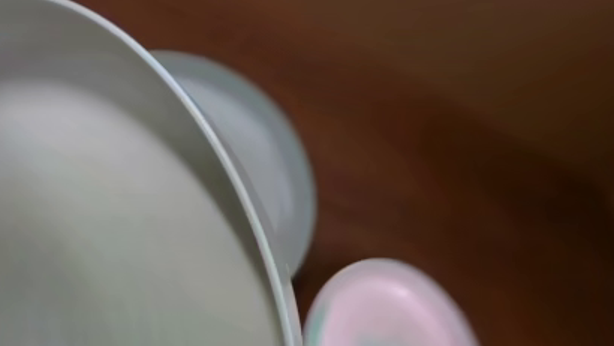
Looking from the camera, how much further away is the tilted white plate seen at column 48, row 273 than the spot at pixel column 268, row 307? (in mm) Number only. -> 32
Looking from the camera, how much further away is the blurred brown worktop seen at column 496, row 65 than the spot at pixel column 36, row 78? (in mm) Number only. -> 450
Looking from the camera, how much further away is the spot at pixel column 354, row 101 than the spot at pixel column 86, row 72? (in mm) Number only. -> 408
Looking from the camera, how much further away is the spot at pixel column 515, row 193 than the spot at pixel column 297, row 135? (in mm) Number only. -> 197
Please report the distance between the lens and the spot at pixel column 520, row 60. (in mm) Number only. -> 579
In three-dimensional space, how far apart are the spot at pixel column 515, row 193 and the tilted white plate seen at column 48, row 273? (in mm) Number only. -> 620
